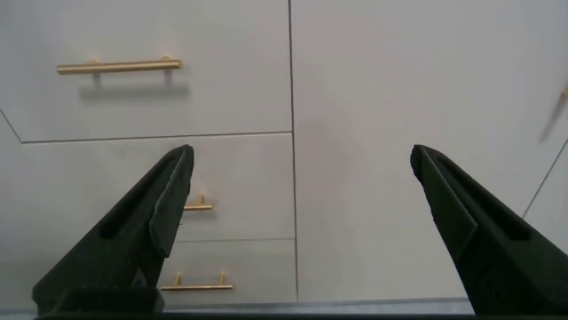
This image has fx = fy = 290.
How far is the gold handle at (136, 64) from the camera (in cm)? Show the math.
Physical size ≈ 14.3 cm
Opposite edges: (57, 68), (181, 62)
Apparent size = sqrt((181 - 57)^2 + (68 - 62)^2) = 124 px
Distance from the camera = focal length * physical size / apparent size = 290 * 14.3 / 124 = 33.4 cm
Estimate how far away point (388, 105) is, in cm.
39.0
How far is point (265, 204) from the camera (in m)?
0.50
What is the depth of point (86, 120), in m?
0.39
